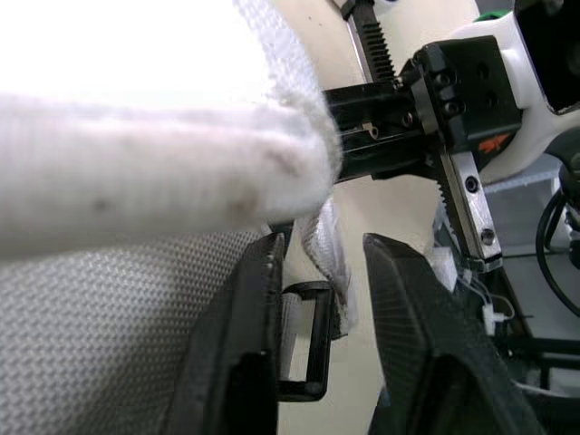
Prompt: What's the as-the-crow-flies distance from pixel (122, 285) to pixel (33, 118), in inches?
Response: roughly 1.5 in

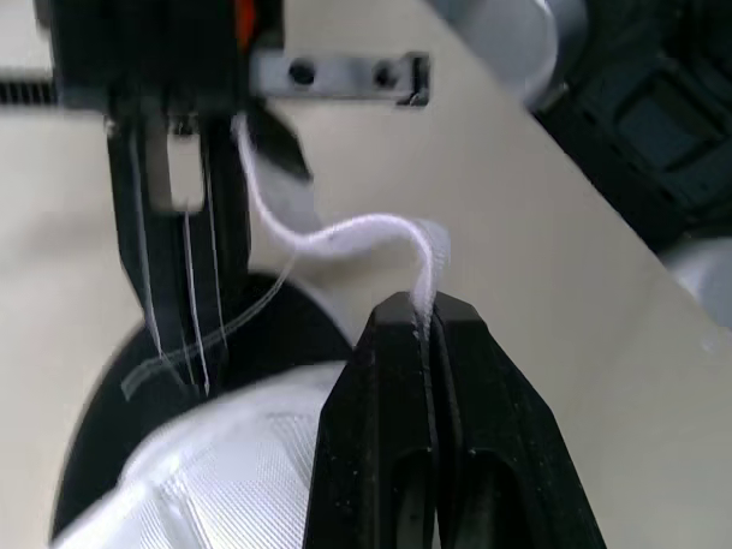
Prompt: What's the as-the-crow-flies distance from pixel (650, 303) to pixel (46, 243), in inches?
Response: roughly 8.0 in

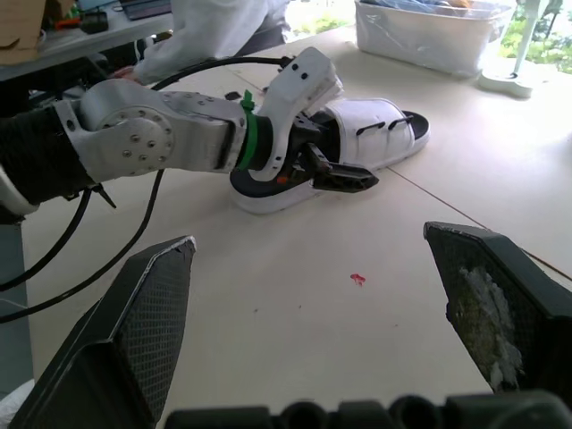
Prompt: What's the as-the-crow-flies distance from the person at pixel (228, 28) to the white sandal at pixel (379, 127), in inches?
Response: roughly 24.1 in

